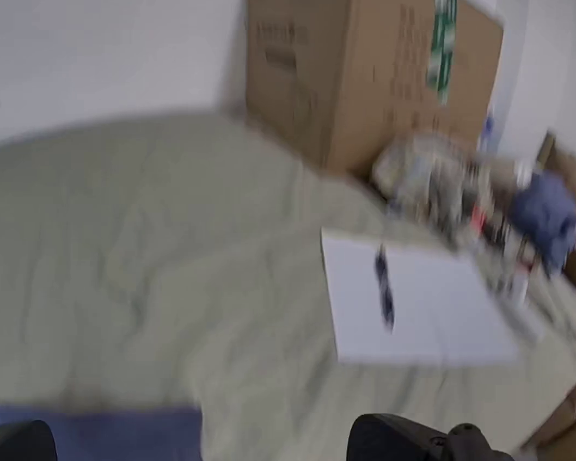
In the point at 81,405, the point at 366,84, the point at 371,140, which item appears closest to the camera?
the point at 81,405

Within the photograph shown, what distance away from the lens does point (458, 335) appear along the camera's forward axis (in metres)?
0.495

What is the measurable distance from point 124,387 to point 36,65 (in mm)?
916

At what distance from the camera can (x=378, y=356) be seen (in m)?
0.414

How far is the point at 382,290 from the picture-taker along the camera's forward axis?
1.772 ft

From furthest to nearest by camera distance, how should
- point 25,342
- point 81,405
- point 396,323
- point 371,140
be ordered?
point 371,140
point 396,323
point 25,342
point 81,405

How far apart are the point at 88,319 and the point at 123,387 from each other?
11.4 centimetres

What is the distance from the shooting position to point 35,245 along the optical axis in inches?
15.77

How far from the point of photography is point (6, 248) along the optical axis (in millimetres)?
370

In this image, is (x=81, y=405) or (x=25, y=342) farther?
(x=25, y=342)

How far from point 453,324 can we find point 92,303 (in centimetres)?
59.8

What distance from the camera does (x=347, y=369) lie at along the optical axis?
380 millimetres

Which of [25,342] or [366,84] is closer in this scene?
[25,342]

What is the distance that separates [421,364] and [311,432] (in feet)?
0.726

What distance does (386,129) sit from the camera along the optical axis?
0.733 m

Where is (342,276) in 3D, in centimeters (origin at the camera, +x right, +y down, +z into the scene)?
(9.8, 7.8, 54.7)

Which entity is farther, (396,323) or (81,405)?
(396,323)

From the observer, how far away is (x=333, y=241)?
609 mm

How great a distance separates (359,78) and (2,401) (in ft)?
2.645

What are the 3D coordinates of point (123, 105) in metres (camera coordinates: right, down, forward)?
(-0.470, -0.398, 0.804)

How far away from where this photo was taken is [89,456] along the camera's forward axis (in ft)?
0.596

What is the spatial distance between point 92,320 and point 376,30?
0.756 metres

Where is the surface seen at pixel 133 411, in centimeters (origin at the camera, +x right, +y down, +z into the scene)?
(-14.6, 17.8, 24.1)
